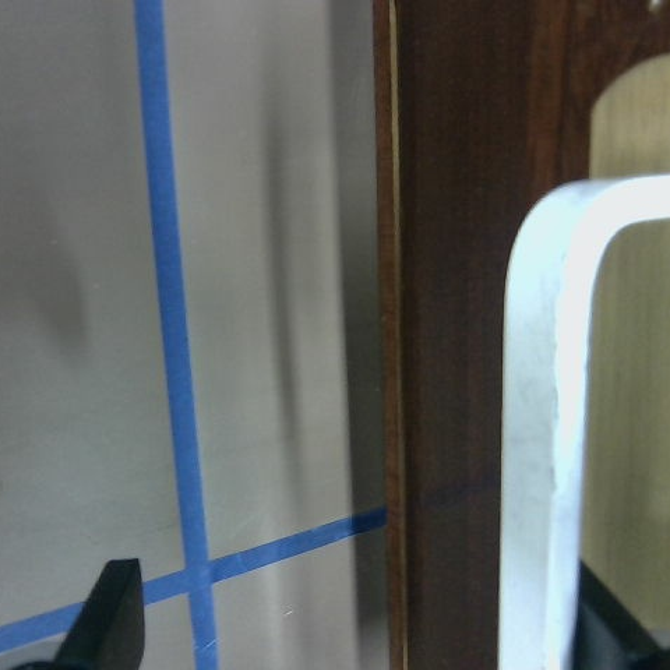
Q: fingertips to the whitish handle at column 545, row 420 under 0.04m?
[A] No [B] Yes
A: A
